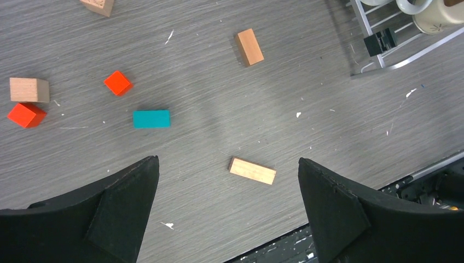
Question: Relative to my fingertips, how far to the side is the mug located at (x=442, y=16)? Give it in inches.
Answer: 12.3 in right

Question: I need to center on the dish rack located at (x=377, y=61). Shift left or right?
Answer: right

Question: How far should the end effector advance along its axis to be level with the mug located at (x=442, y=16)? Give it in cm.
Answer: 27.0 cm

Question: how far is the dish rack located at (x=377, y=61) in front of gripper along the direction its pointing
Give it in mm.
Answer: 224 mm

